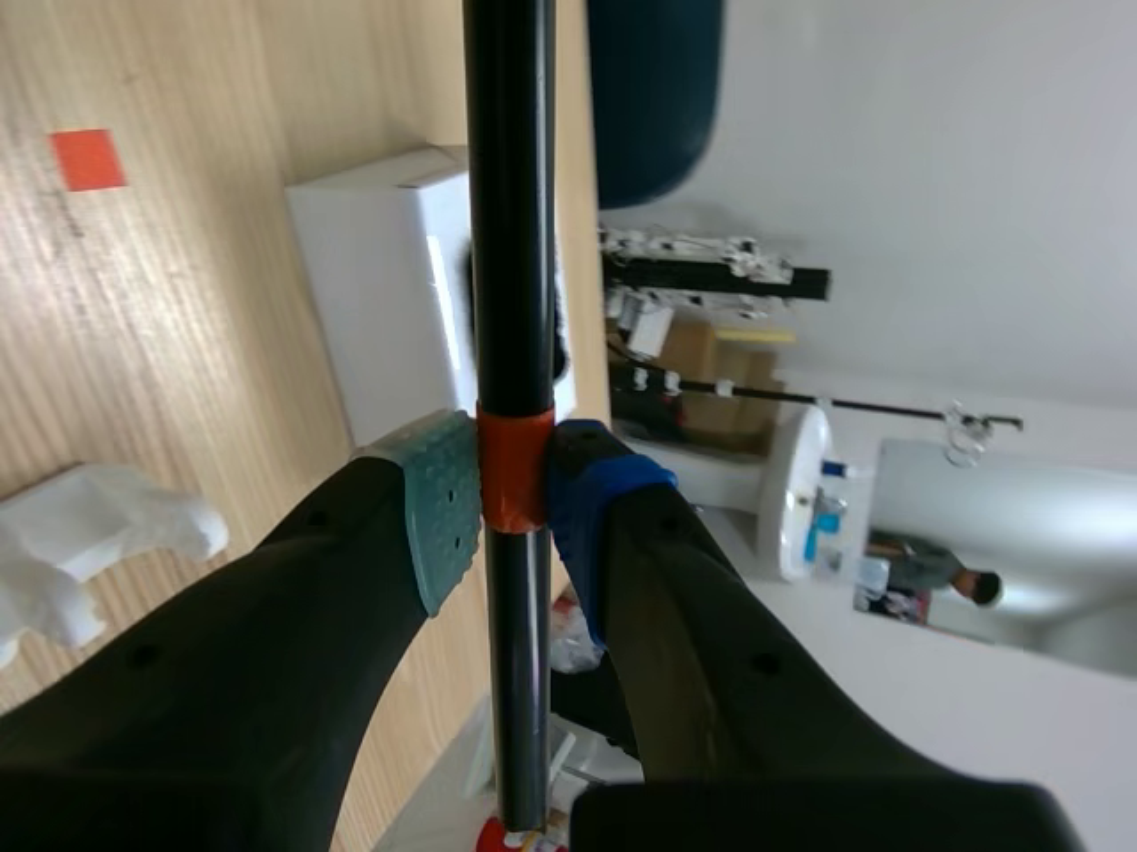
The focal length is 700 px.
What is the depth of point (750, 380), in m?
2.62
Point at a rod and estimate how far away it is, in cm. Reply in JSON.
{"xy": [512, 249], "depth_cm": 9.5}
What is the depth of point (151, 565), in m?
0.28
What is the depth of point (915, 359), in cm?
227.8
